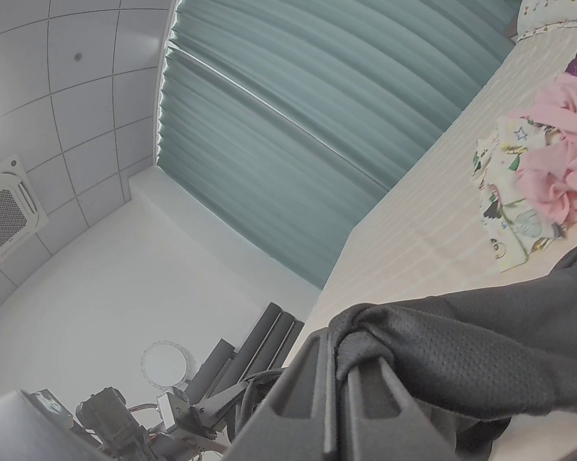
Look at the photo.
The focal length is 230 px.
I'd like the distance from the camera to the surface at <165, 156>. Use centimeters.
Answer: 278.7 cm
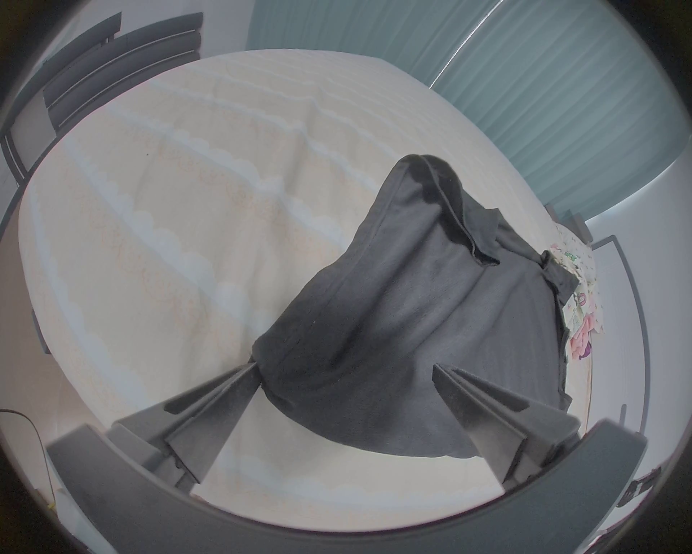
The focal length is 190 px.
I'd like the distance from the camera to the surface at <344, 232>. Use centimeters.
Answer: 13.3 cm
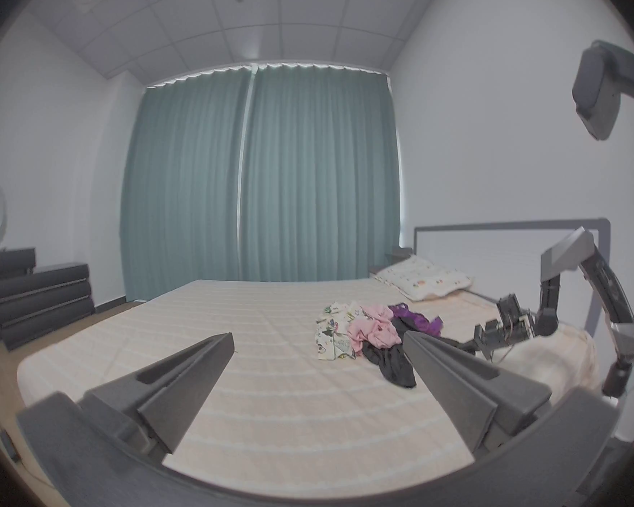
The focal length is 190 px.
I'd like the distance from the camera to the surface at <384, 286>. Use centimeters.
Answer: 132.3 cm
